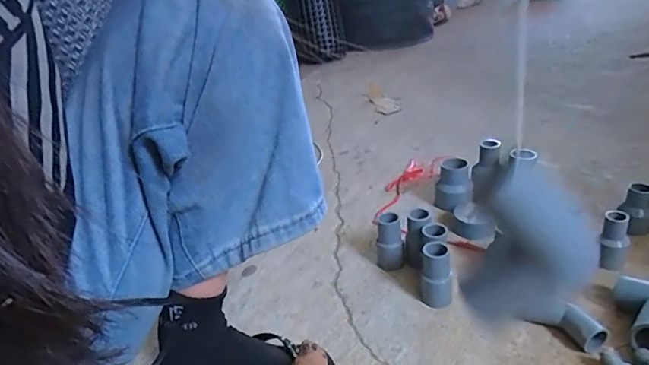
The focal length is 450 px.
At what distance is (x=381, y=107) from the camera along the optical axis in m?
1.28

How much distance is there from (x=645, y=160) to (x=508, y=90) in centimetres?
68.3

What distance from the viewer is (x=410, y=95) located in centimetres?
170.3

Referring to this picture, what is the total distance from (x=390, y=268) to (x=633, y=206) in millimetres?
367

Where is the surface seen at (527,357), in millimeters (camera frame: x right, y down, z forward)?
(230, 198, 510)

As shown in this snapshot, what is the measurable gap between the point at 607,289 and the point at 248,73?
53.8cm

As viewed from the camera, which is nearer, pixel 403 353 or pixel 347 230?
pixel 403 353

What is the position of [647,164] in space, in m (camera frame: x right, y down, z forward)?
(0.626, -0.035, 0.871)

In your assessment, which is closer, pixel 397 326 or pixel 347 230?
pixel 397 326

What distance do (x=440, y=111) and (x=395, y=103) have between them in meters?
0.34

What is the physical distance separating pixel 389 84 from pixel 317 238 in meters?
1.15

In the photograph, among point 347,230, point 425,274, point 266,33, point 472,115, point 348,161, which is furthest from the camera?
point 472,115

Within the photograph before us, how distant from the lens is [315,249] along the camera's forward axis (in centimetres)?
73.0

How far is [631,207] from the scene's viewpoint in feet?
2.18

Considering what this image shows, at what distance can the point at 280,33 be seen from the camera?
1.173 ft

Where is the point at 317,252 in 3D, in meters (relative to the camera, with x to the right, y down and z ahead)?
(-0.012, 0.112, 0.725)

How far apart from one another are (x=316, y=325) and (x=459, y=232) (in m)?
0.28

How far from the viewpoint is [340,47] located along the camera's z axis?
1746 mm

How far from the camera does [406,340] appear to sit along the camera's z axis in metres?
0.55

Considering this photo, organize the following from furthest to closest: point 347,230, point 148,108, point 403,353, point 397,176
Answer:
point 397,176
point 347,230
point 403,353
point 148,108

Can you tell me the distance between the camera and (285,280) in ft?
2.21

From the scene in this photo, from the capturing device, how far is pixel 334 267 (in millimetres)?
690

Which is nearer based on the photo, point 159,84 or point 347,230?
point 159,84
